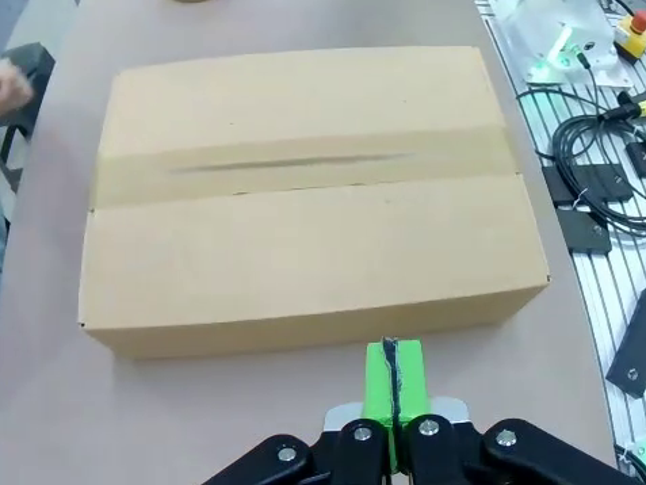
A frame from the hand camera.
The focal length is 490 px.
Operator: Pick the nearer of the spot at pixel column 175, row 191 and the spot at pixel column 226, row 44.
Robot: The spot at pixel column 175, row 191.
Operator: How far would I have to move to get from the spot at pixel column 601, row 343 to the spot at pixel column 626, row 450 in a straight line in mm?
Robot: Roughly 149 millimetres.
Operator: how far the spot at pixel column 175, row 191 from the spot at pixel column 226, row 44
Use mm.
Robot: Roughly 301 millimetres.
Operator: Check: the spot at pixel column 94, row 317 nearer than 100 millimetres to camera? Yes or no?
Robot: No.
